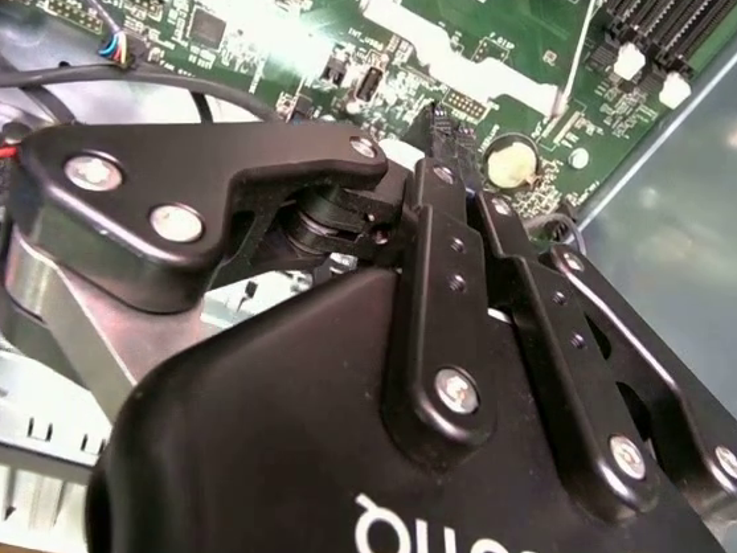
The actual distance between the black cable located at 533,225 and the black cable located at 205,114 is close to 14.2 centimetres.
